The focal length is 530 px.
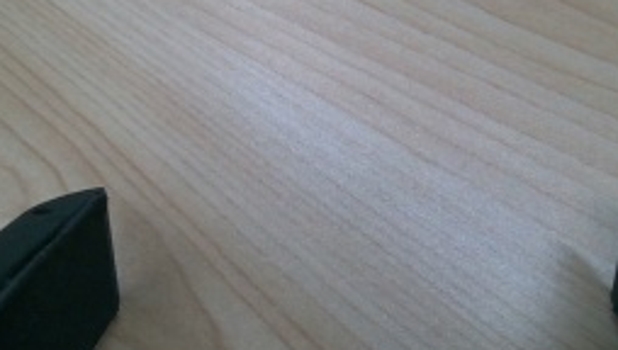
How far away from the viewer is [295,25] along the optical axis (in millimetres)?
126

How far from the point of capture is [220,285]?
0.098 meters

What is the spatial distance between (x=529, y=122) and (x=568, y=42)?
2.6 cm

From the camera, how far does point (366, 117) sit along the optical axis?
0.114 metres

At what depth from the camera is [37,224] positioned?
71 mm

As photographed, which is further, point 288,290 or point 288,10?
point 288,10

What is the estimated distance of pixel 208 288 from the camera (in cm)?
9.8

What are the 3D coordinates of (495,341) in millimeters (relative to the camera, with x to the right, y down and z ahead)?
(33, 29, 93)

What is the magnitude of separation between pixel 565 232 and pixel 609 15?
60 mm

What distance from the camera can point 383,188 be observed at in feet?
0.349

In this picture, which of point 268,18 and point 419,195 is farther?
point 268,18

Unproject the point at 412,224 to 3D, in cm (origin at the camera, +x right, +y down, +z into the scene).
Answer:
(2.0, 1.0, 10.3)

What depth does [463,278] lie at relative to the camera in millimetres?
98

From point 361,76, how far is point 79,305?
7.5 cm

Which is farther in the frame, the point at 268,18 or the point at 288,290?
the point at 268,18

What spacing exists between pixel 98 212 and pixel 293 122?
0.157 ft

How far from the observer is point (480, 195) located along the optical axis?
0.345 feet

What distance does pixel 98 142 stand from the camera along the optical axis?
0.112 m

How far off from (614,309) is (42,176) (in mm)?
113

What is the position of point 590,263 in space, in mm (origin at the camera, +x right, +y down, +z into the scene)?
(53, 17, 99)

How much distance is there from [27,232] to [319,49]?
0.076m
